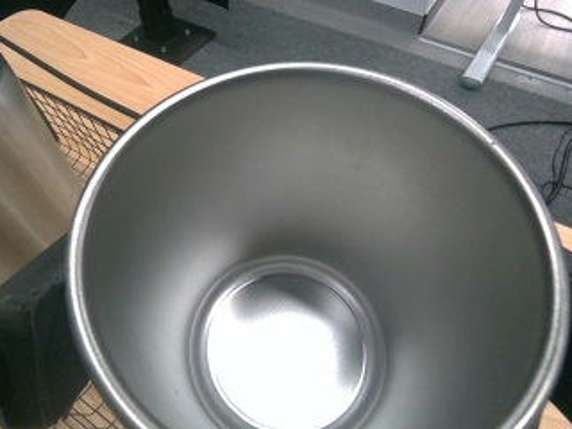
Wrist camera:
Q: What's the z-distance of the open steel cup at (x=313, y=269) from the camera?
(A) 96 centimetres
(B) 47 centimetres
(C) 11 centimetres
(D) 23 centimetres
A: C
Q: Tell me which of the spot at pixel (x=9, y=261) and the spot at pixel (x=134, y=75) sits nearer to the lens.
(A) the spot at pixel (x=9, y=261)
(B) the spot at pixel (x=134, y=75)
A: A
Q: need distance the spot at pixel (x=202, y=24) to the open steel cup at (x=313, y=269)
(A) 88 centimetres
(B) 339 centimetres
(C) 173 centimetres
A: C
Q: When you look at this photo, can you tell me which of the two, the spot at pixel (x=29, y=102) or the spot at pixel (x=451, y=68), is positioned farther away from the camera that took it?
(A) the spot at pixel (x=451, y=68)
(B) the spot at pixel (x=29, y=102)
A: A
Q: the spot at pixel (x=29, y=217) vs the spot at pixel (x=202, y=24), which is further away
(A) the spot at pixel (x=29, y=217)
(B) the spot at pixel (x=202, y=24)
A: B
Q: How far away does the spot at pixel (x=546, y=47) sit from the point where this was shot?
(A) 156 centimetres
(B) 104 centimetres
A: A
